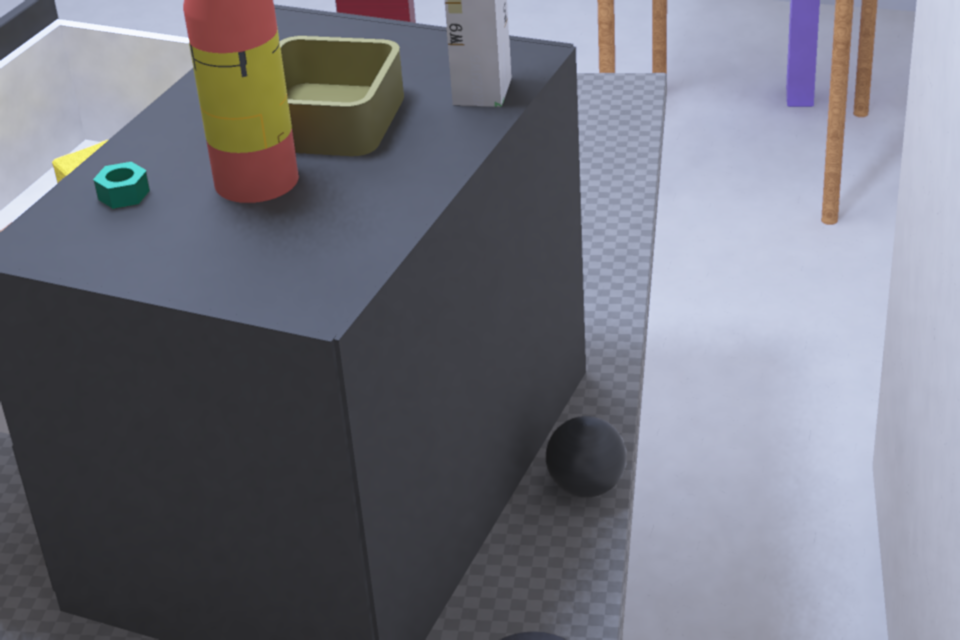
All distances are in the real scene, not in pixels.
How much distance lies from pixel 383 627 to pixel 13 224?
0.382m

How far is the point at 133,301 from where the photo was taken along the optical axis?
42.75 inches

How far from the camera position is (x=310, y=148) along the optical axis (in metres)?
1.225

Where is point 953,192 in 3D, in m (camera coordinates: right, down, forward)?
(0.442, -0.119, 1.576)

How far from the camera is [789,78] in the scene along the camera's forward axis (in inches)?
122.87

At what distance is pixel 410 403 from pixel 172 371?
0.540 feet

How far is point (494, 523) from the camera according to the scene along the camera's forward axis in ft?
4.500

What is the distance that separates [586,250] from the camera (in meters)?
1.696

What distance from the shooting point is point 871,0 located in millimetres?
2975

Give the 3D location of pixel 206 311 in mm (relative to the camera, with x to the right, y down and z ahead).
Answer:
(-173, -5, 1069)

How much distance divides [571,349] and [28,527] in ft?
1.590

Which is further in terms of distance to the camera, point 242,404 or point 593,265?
point 593,265

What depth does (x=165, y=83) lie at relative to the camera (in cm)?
151.6

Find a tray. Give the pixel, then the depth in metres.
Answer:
[341,81], 1.305 metres

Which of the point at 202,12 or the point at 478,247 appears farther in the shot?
the point at 478,247

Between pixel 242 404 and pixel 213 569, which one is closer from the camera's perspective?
pixel 242 404

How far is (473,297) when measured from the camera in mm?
1235

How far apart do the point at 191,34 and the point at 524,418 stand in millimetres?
449
